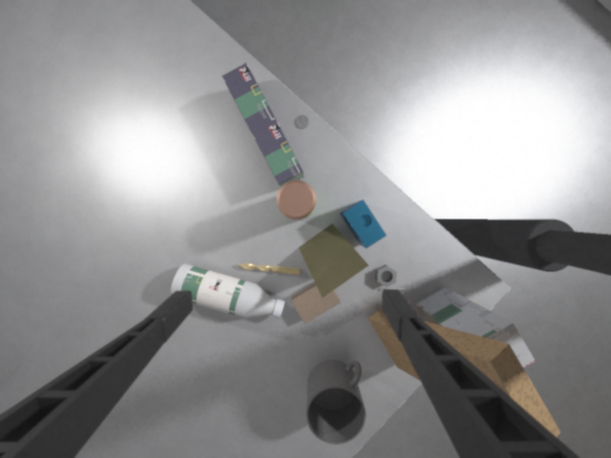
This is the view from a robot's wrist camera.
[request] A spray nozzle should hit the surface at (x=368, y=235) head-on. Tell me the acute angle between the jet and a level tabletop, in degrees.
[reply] 90°
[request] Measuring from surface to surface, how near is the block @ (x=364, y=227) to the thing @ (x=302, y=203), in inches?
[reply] 2 in
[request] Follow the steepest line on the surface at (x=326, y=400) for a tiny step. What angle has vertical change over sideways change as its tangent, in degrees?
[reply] 0°
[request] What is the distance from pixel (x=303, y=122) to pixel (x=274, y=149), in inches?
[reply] 4 in
